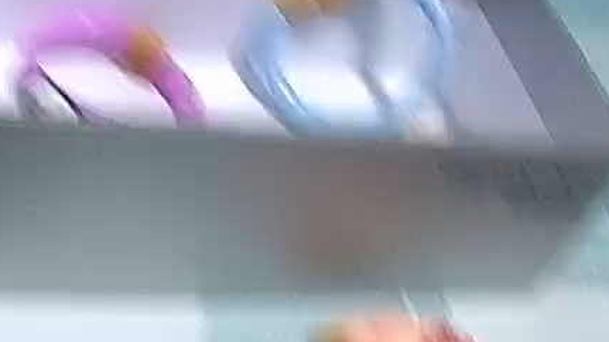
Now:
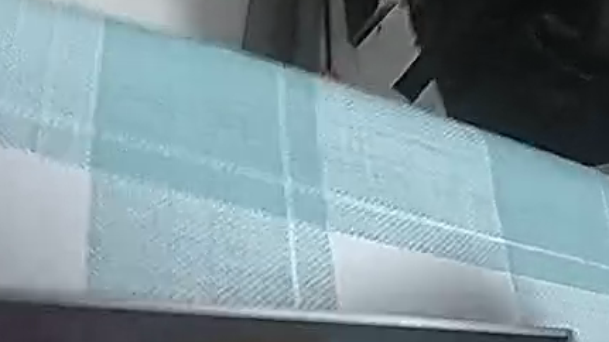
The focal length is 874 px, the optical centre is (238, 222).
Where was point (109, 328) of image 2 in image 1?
out of view
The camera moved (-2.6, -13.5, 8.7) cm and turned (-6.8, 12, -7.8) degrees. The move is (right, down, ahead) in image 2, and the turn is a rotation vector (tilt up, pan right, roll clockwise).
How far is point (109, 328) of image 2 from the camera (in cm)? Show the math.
In image 1: out of view, so can't triangulate
Depth ≈ 13.3 cm
